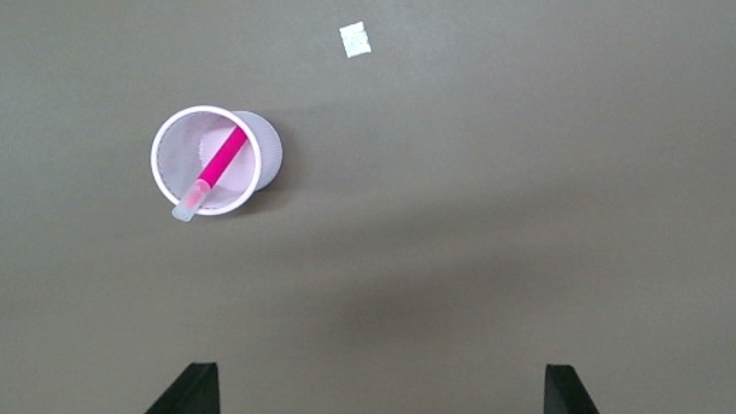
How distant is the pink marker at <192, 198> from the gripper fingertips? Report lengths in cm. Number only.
32.9
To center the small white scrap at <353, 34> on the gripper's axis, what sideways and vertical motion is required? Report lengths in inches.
left 2.1 and up 6.2
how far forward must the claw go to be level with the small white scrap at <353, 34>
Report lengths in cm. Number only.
37.9
